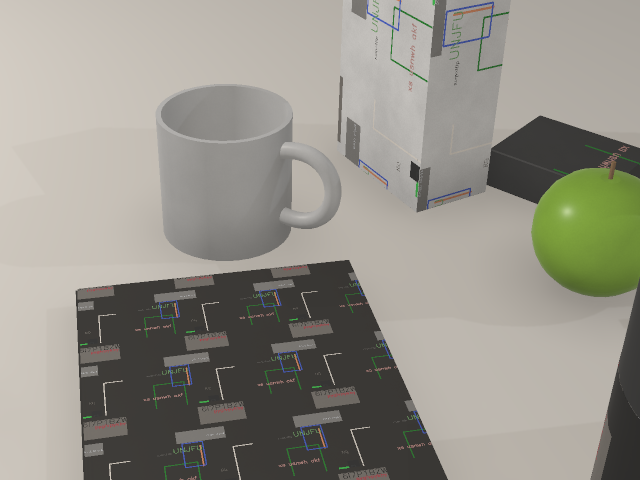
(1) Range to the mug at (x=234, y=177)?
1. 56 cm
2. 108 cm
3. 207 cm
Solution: 1.
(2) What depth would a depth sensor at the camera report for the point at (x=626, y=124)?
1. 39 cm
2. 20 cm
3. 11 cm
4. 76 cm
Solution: 4.
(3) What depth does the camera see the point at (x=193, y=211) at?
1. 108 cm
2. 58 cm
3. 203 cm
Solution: 2.
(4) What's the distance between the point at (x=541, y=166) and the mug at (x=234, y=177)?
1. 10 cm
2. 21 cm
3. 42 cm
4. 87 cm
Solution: 2.
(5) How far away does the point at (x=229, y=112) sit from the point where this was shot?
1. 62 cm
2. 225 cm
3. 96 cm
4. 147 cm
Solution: 1.
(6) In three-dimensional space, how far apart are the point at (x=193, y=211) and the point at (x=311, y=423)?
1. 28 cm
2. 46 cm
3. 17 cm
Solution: 3.
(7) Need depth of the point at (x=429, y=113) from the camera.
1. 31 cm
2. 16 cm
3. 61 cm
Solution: 3.
